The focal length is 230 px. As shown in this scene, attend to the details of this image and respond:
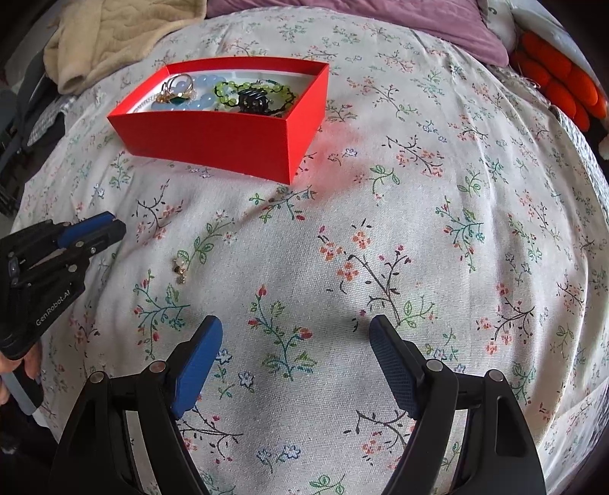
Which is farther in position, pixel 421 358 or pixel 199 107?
pixel 199 107

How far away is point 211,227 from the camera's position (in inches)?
5.79

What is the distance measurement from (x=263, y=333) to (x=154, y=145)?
0.582 feet

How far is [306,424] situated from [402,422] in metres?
0.053

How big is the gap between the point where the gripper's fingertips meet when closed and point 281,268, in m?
0.032

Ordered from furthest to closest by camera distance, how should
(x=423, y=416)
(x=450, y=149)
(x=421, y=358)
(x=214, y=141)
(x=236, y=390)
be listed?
(x=450, y=149) → (x=214, y=141) → (x=236, y=390) → (x=421, y=358) → (x=423, y=416)

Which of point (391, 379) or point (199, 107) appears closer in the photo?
point (391, 379)

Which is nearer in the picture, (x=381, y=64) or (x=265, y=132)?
(x=265, y=132)

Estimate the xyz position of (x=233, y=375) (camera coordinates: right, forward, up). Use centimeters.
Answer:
(-3.6, 11.4, -6.5)

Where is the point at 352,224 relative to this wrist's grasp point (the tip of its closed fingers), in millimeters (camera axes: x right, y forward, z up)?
(31, 8, 56)

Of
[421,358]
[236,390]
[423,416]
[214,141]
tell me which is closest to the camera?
[423,416]

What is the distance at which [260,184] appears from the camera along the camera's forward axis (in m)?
0.158

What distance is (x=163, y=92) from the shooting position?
147 mm

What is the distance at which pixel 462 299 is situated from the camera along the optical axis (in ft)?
0.402

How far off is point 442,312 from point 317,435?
101mm

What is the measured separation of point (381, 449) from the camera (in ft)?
0.296

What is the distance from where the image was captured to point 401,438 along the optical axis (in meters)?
0.091

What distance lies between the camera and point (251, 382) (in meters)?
0.112

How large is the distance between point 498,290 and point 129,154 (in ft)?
1.152

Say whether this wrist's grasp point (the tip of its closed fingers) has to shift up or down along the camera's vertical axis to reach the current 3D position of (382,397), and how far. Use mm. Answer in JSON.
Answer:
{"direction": "down", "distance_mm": 39}

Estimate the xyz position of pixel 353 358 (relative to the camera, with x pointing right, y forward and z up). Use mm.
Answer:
(30, 114, -54)

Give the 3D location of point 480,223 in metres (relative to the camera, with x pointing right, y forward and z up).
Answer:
(0.141, 0.139, 0.026)

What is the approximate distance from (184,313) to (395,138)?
21.2cm

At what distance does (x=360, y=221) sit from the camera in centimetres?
13.8

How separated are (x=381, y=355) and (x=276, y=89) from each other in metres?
0.191

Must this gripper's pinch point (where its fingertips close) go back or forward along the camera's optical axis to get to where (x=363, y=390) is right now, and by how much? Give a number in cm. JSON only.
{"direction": "back", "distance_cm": 2.3}

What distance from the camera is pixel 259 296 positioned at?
13.1 cm
